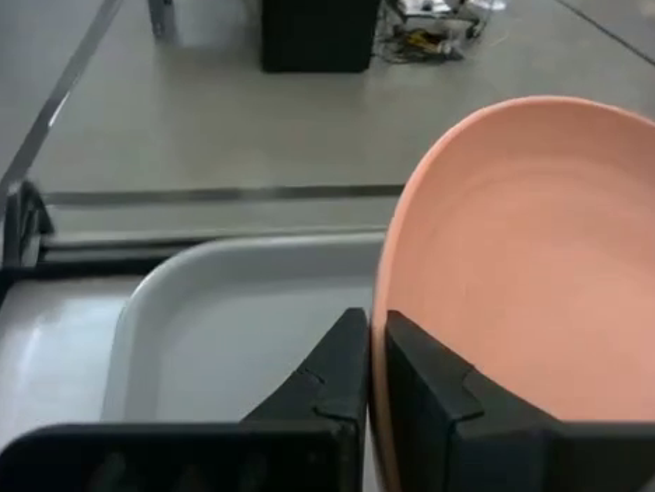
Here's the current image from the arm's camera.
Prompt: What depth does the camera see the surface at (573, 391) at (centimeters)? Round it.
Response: Its depth is about 15 centimeters.

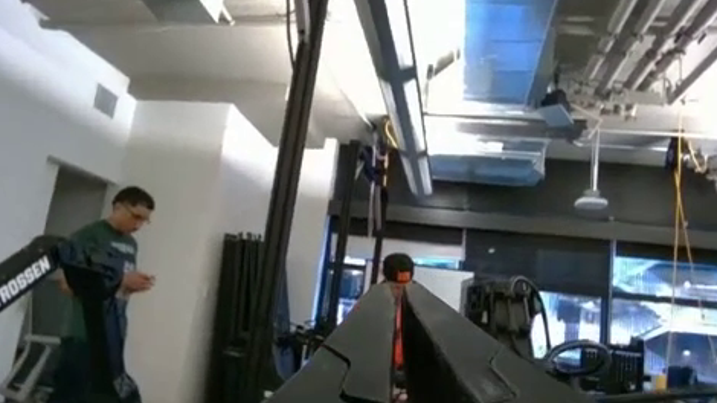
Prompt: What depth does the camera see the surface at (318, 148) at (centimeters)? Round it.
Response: Its depth is about 527 centimeters.

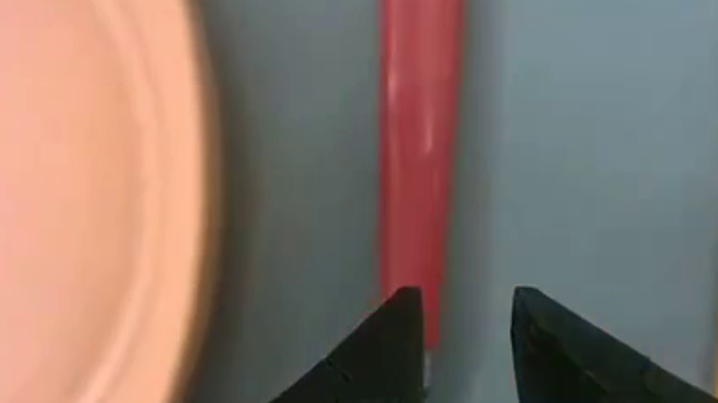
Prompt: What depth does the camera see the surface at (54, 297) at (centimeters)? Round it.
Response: Its depth is about 17 centimeters.

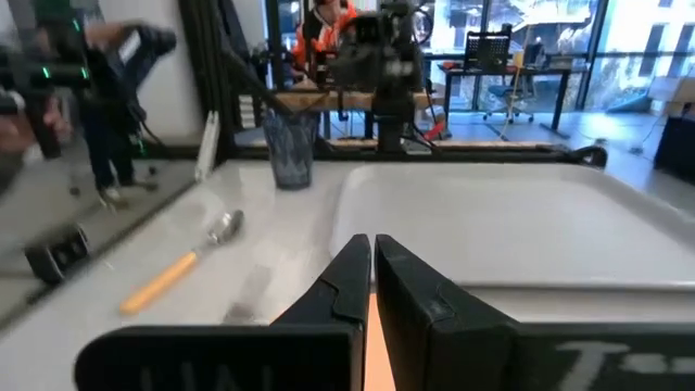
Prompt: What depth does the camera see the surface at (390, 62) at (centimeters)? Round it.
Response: Its depth is about 51 centimeters.

